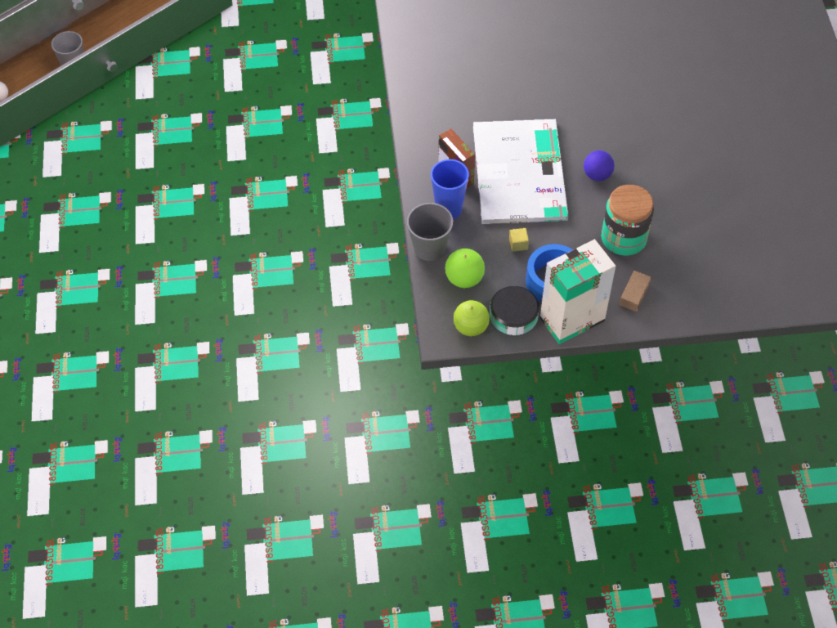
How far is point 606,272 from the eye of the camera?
90.84 inches

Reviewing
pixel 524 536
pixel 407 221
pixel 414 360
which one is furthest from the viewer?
pixel 414 360

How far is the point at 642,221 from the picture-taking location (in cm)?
244.7

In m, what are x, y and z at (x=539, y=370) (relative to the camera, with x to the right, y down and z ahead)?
(0.283, 0.133, 3.272)

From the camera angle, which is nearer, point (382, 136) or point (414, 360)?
point (414, 360)

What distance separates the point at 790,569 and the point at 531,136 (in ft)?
3.663

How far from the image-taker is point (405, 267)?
3.429 metres

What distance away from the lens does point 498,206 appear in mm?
2569

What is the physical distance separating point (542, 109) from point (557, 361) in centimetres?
77.2

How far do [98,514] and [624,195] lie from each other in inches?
54.94

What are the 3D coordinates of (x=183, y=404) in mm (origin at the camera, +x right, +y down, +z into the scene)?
(-541, 208, 3229)

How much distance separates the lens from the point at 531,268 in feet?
8.050

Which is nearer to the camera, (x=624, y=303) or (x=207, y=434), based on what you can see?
(x=624, y=303)

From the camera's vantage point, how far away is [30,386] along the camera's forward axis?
3.256m

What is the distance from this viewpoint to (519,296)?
2438 millimetres

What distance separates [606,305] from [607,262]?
0.395ft

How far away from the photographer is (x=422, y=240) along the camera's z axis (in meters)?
2.452
